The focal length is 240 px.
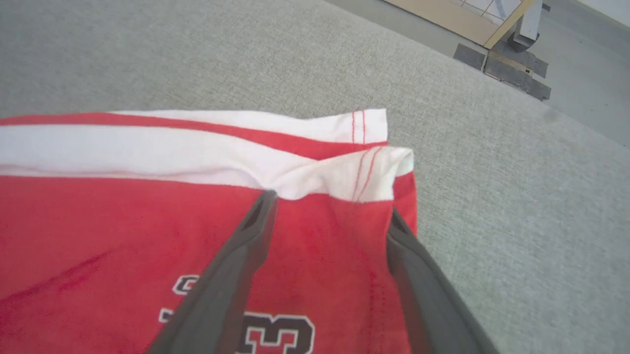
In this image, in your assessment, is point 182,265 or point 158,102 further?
point 158,102

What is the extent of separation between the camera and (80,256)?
94 mm

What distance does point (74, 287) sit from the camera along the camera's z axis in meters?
0.092

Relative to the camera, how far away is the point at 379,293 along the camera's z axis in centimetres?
9.9

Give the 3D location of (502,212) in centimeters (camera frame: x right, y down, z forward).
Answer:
(9.5, 1.8, 12.2)

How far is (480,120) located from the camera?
13.9 centimetres

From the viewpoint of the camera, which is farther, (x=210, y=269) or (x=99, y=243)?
(x=99, y=243)

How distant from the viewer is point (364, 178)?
3.88 inches

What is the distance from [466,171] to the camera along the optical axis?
127mm

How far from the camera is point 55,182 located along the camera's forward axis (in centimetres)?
10.2

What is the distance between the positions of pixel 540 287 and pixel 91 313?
19.7cm

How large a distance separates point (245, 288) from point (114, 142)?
90 millimetres

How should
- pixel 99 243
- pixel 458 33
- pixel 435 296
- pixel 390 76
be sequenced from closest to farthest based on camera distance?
pixel 435 296 → pixel 99 243 → pixel 390 76 → pixel 458 33

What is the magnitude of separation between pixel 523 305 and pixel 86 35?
0.277m

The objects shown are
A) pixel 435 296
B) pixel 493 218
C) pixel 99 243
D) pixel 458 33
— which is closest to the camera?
pixel 435 296

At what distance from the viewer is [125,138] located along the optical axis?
0.106 m

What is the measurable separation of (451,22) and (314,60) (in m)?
0.610

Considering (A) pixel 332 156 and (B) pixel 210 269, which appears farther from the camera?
(A) pixel 332 156

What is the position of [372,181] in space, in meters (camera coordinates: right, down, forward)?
(0.023, 0.002, 0.097)

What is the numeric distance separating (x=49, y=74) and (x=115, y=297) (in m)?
0.132

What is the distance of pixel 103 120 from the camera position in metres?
0.107

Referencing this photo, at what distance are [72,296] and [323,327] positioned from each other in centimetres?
10.0

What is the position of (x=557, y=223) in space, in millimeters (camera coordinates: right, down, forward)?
(127, 24, 122)
